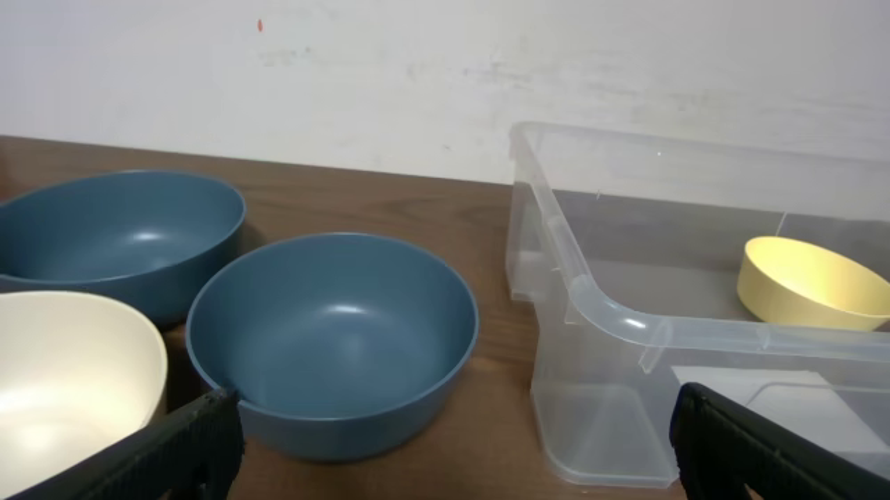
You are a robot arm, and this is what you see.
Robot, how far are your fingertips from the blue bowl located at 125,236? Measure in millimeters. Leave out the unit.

417

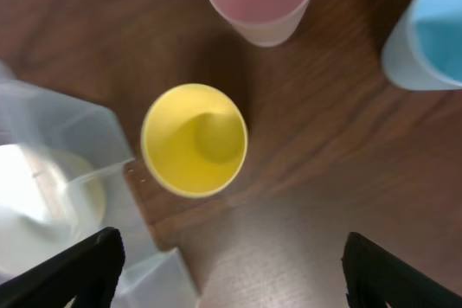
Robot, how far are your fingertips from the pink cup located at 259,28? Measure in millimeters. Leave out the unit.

151

